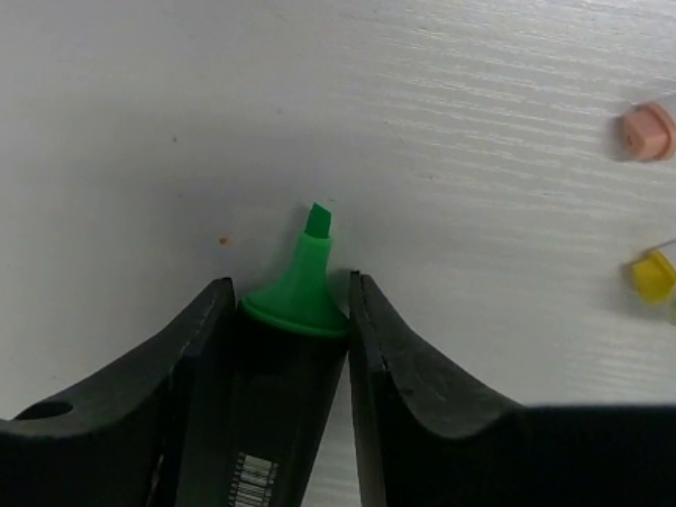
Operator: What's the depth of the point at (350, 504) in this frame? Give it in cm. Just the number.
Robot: 16.9
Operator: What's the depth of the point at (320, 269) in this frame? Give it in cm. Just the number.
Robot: 14.2
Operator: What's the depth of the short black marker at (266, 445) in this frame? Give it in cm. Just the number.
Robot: 15.0
